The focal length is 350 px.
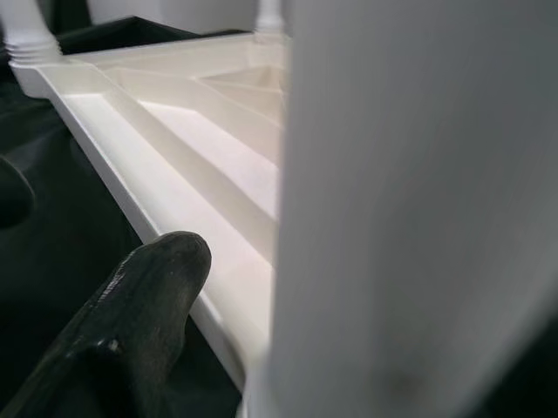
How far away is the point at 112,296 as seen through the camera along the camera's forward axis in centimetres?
6.4

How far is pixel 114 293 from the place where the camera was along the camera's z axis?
0.212 ft

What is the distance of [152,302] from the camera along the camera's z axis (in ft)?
0.218

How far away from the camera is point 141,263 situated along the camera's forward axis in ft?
0.240

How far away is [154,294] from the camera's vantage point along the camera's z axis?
0.222 ft

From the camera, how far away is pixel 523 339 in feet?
0.222

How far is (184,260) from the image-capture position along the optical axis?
84 mm

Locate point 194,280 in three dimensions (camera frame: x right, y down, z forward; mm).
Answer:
(-21, 19, 88)

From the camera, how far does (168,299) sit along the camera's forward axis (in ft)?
0.237

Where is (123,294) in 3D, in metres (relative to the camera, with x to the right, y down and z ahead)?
(-0.028, 0.016, 0.064)

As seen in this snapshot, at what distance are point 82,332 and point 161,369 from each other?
0.063ft
